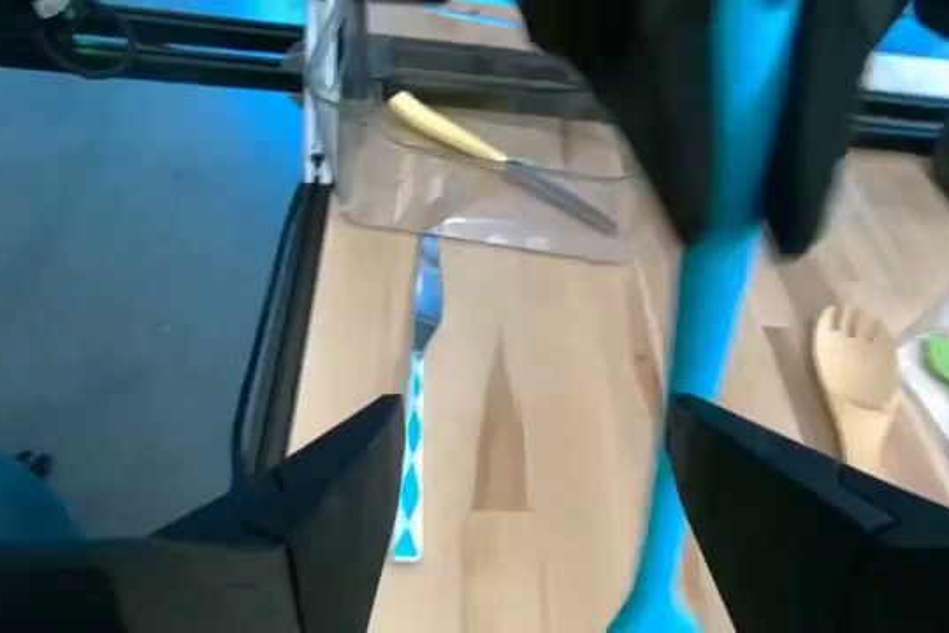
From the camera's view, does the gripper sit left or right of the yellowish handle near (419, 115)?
right

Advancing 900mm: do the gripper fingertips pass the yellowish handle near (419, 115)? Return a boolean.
true

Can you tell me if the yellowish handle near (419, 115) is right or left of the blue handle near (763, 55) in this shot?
left

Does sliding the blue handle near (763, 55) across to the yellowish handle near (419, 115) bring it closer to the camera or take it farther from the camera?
farther

